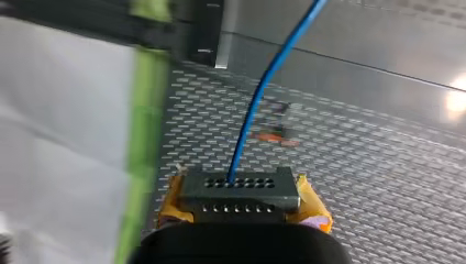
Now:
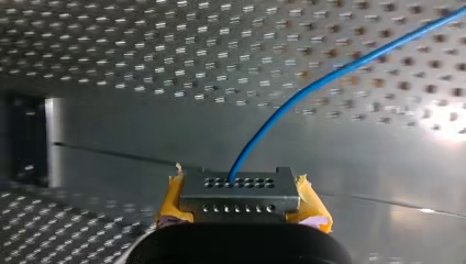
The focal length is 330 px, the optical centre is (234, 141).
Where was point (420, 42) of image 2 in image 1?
out of view
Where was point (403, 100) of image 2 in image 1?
out of view
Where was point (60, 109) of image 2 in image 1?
[239, 3]
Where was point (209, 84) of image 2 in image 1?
out of view
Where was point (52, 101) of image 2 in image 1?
out of view
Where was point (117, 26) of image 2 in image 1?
out of view
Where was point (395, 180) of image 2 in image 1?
out of view
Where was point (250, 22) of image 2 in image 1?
out of view
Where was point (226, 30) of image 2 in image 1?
out of view
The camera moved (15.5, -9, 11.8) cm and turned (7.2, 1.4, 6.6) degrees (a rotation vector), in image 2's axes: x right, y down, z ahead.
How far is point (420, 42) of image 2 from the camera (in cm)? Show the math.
Same point in image 1: out of view, so can't triangulate
Estimated depth ≈ 26.2 cm
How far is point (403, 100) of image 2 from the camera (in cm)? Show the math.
Same point in image 1: out of view, so can't triangulate
Estimated depth ≈ 27.2 cm
